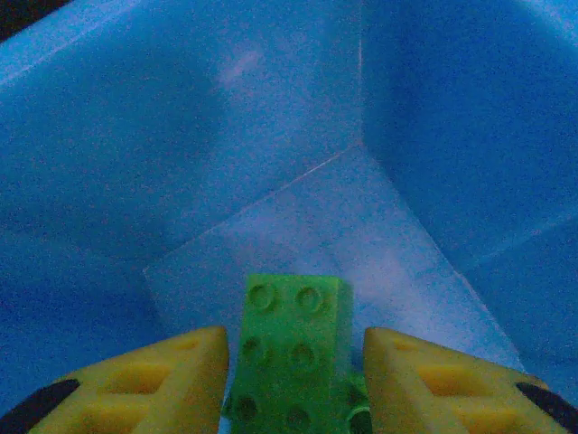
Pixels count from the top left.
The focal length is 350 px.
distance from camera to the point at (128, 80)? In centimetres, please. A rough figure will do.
Somewhere near 8 cm.

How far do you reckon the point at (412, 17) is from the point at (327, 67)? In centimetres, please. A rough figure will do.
I get 3 cm.

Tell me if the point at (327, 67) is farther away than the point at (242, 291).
No

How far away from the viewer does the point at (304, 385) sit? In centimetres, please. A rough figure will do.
That's 9 cm.

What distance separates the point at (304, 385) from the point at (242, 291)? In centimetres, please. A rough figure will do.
Somewhere around 7 cm.

